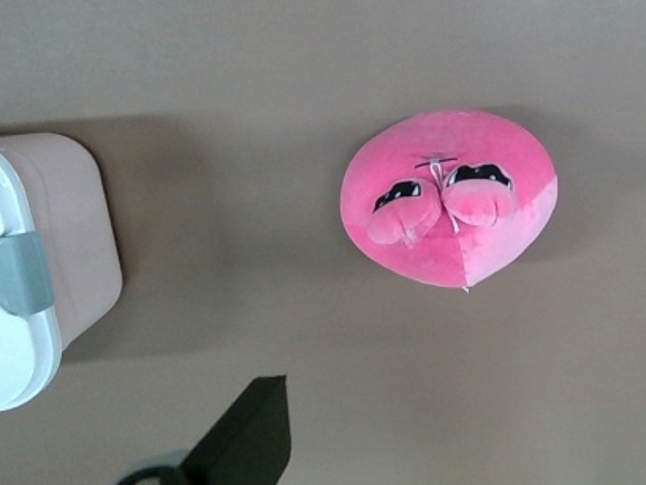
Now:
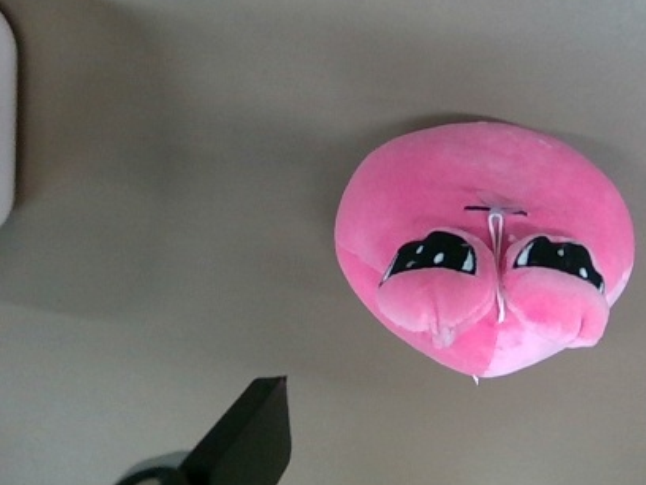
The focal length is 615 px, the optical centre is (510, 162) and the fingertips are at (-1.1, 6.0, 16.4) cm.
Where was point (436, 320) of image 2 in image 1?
[402, 227]
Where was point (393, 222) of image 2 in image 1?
[371, 191]
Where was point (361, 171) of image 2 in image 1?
[349, 171]
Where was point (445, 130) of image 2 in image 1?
[396, 126]
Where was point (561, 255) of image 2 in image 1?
[476, 172]
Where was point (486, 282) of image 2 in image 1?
[429, 199]
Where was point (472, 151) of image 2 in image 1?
[414, 131]
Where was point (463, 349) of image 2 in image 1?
[441, 260]
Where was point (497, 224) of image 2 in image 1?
[437, 169]
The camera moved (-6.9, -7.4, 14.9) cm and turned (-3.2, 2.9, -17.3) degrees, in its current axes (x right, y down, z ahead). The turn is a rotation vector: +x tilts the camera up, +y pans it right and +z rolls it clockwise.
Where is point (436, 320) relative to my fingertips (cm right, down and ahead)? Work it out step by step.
Same point in image 1: (402, 227)
Lens distortion: small
With the camera's turn undone = (402, 227) rotated by (3.2, -2.9, 17.3) degrees = (361, 153)
Shift in y = 153 - 320 = -167 px
Pixels from centre = 153 - 162 = -9 px
Depth = (focal length × move down - pixels from centre × move ahead) / shift = (615 × (-7.4) - (-9) × 14.9) / (-167) = (-4551 - (-134.1)) / (-167) = -4416.9 / (-167) = 26.4 cm
Right of the camera = (x - centre x) × depth / focal length = (436 - 510) × 26.4 / 615 = -3.2 cm
Down from the camera = (y - centre y) × depth / focal length = (320 - 162) × 26.4 / 615 = 6.8 cm
Offset = (right, down, depth) - fingertips = (-3.2, 6.8, 26.4) - (-1.1, 6.0, 16.4) = (-2.1, 0.8, 10.0) cm
If I closed now, would that point be between the fingertips? no
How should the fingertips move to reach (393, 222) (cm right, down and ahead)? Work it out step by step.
Same point in image 1: (371, 191)
Lens distortion: small
With the camera's turn undone = (371, 191) rotated by (3.2, -2.9, 17.3) degrees = (341, 109)
Shift in y = 109 - 222 = -113 px
Pixels from centre = 109 - 162 = -53 px
Depth = (focal length × move down - pixels from centre × move ahead) / shift = (615 × (-7.4) - (-53) × 14.9) / (-113) = (-4551 - (-789.7)) / (-113) = -3761.3 / (-113) = 33.3 cm
Right of the camera = (x - centre x) × depth / focal length = (393 - 510) × 33.3 / 615 = -6.3 cm
Down from the camera = (y - centre y) × depth / focal length = (222 - 162) × 33.3 / 615 = 3.2 cm
Offset = (right, down, depth) - fingertips = (-6.3, 3.2, 33.3) - (-1.1, 6.0, 16.4) = (-5.2, -2.8, 16.9) cm
If I closed now, would that point be between the fingertips? no
